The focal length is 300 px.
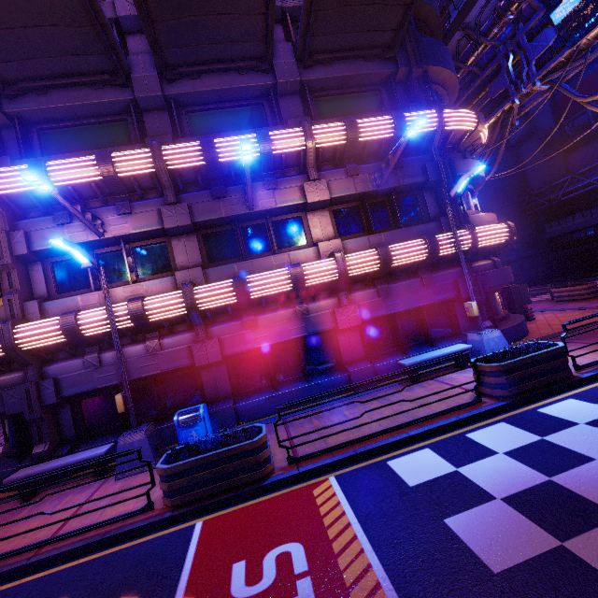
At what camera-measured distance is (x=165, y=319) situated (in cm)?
945

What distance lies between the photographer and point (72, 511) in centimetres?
675

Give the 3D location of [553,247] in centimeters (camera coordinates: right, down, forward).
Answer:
(3108, -633, 3650)

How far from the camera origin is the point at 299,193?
1095 centimetres

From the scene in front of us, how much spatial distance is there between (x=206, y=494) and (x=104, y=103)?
12447 mm

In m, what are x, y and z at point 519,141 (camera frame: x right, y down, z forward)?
(26.54, -18.91, 35.91)

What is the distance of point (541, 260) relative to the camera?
37.2 meters

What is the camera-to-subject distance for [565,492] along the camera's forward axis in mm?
4188

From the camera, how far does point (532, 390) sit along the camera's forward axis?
7188 millimetres

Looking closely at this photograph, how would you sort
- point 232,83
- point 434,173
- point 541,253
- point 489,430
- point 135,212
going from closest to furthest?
point 489,430
point 135,212
point 232,83
point 434,173
point 541,253

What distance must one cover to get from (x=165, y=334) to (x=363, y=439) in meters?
7.02

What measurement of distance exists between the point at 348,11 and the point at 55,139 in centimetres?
1105

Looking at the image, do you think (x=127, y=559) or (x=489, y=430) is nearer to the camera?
(x=127, y=559)

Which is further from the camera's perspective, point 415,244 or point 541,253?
point 541,253

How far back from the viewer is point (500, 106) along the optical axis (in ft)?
49.4

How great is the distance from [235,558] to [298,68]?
14.4 metres

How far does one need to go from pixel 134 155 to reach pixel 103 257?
11.9 ft

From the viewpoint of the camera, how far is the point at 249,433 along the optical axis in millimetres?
6570

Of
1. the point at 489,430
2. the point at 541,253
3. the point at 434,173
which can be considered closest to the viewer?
the point at 489,430

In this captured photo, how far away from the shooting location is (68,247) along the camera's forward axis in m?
7.33

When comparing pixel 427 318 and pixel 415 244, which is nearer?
pixel 415 244

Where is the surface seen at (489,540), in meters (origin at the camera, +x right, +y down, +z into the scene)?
(2.38, 3.02, 3.74)

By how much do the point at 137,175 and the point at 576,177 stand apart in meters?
42.7
